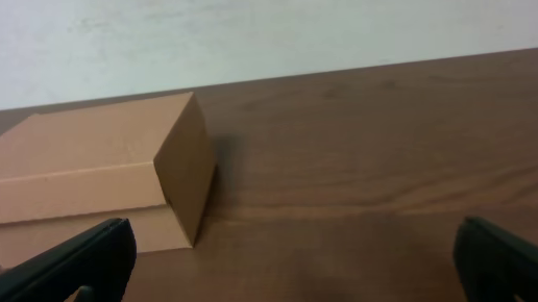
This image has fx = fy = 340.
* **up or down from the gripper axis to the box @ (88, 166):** down
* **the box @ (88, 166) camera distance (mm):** 265
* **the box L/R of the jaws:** left
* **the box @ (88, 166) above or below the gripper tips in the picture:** above
